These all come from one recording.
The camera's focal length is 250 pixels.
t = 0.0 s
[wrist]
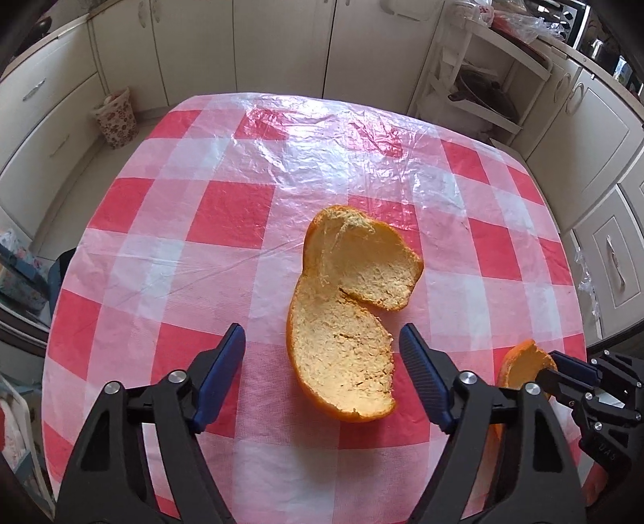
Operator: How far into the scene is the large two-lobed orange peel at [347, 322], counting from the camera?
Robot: approximately 4.6 inches
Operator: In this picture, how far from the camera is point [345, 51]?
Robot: approximately 26.5 inches
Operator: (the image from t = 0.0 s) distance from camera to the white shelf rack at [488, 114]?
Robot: approximately 23.4 inches
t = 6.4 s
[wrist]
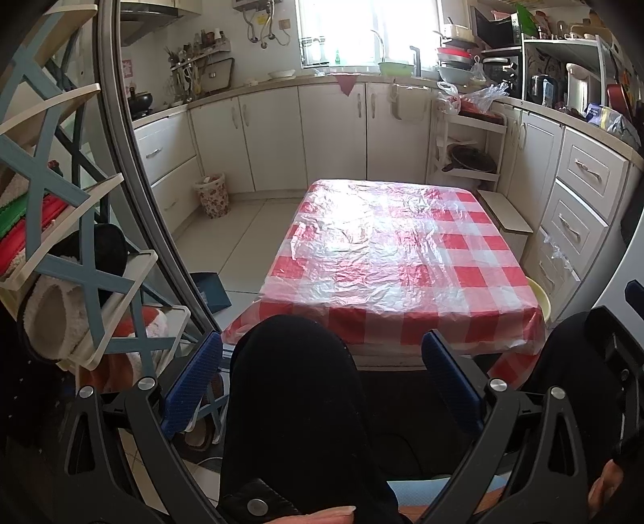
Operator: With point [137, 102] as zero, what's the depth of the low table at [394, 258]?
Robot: approximately -20.8 inches
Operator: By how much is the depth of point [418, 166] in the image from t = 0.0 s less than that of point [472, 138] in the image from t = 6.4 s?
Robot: 36.0 inches
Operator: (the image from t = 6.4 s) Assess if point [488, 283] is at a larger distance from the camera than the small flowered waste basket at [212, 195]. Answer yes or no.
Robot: no
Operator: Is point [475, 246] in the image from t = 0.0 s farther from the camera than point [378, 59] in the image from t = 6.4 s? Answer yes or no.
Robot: no
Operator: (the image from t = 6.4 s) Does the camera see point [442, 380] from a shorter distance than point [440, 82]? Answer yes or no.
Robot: yes
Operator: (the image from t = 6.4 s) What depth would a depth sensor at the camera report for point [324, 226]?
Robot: approximately 21.4 inches
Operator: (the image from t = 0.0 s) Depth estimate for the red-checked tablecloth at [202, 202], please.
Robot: approximately 6.4 inches
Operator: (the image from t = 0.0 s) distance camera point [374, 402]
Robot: approximately 3.7 inches
